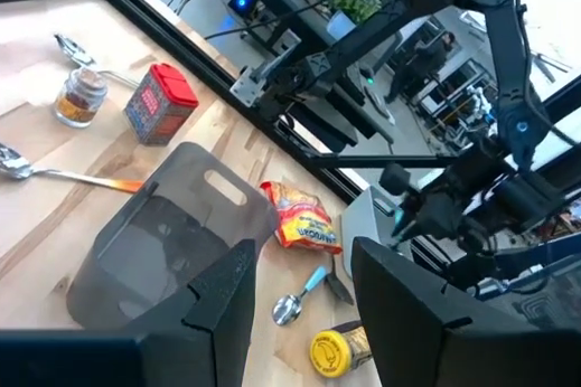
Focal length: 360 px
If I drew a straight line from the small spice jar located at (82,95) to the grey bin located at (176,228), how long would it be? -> about 172mm
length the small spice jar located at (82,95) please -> about 65mm
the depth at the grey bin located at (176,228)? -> about 408mm
